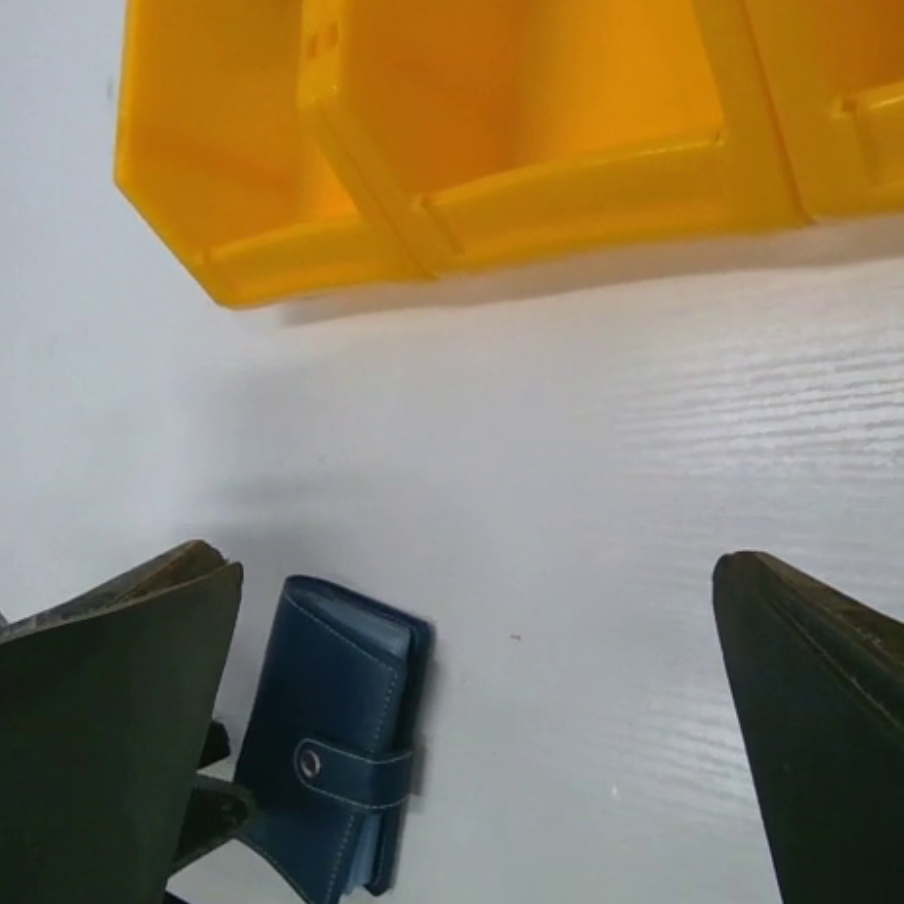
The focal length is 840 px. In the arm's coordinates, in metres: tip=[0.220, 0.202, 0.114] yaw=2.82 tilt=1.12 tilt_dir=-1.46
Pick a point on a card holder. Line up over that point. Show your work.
Card holder: pixel (324, 768)
Spot straight below the gripper: (736, 556)
Offset right in the picture ≈ -0.148 m
Offset up in the picture ≈ -0.079 m
Picture right, in the arm's axes = (cos(yaw), sin(yaw)) = (cos(2.82), sin(2.82)) = (-0.949, 0.316)
Picture up, in the arm's axes = (-sin(yaw), cos(yaw)) = (-0.316, -0.949)
Move = offset right × picture right + offset up × picture up = -0.148 × (-0.949, 0.316) + (-0.079) × (-0.316, -0.949) = (0.165, 0.028) m
New position = tip + move = (0.220, 0.202) + (0.165, 0.028) = (0.385, 0.230) m
Distance to move = √(0.165² + 0.028²) = 0.167 m
Already lined up (within 0.02 m)? 0.167 ≥ 0.02, so no
